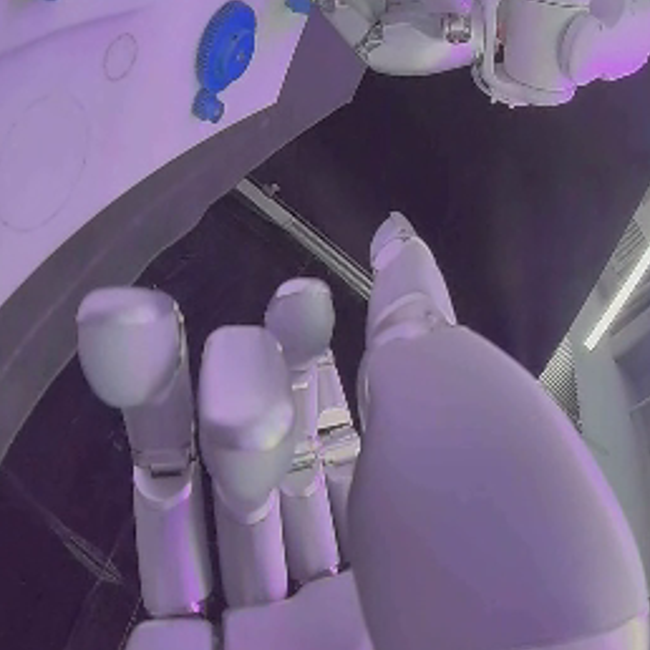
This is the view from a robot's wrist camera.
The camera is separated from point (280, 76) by 15.2 inches.
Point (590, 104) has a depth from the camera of 35.3 inches.
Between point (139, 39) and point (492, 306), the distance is 52.7 inches.
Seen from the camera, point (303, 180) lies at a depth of 44.5 inches.
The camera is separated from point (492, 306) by 49.3 inches.
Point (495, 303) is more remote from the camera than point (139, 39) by 42.4 inches.
